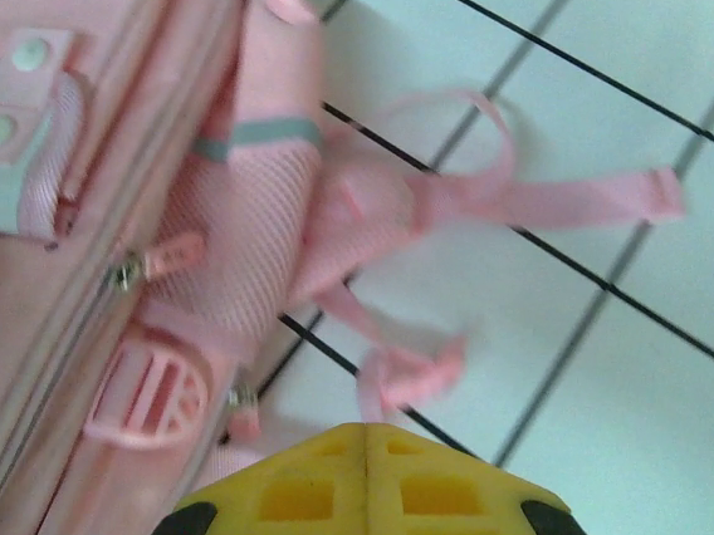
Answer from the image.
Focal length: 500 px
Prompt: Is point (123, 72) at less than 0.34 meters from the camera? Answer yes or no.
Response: yes

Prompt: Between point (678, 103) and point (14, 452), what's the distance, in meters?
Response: 0.324 meters or so.

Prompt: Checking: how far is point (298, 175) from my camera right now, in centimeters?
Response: Roughly 19.5 centimeters.

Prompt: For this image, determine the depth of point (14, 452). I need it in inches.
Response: About 5.8 inches.

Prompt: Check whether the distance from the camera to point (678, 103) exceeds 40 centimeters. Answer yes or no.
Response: no

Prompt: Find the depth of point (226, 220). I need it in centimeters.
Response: 19.2 centimeters.

